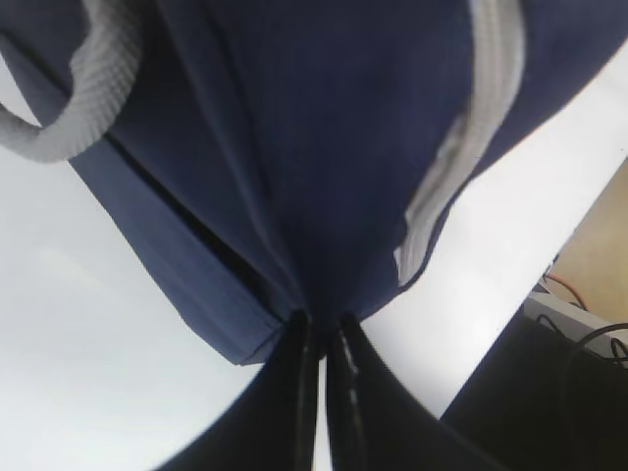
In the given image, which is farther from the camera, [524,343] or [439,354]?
[524,343]

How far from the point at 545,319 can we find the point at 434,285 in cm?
62.5

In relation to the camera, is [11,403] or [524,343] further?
[524,343]

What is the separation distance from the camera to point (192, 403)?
0.910ft

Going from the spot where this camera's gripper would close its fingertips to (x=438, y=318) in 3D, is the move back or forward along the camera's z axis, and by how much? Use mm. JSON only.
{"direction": "forward", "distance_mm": 183}

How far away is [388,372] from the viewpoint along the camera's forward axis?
0.289ft

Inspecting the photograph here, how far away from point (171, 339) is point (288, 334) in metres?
0.197

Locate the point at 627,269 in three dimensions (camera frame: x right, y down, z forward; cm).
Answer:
(77.1, 12.3, 119.9)

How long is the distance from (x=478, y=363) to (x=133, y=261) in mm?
224

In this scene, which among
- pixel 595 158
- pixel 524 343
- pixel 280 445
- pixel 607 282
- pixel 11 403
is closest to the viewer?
pixel 280 445

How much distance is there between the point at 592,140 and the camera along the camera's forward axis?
0.331 m

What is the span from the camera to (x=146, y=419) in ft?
0.896

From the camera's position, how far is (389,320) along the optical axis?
0.298 meters

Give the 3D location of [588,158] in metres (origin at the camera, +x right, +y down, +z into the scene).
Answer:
(0.185, -0.041, 0.329)

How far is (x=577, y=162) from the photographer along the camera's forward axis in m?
0.328

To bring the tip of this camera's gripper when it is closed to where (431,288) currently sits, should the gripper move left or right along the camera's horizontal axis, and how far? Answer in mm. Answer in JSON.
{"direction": "right", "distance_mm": 71}

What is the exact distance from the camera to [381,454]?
6.3cm

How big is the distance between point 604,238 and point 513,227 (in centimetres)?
105.5

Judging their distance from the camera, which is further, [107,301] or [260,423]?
[107,301]

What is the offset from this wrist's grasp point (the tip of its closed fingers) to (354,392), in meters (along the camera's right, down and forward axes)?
(0.004, -0.006, -0.039)

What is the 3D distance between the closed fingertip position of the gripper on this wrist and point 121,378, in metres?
0.196

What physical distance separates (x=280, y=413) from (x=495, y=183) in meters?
0.277

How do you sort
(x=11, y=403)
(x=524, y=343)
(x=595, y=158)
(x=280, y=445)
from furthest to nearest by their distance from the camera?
(x=524, y=343)
(x=595, y=158)
(x=11, y=403)
(x=280, y=445)

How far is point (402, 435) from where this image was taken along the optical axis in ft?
0.225

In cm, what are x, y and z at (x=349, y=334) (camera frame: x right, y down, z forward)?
(0.7, 2.4, 10.1)

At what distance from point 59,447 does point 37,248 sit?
4.31 inches

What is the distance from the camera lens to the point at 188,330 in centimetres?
27.9
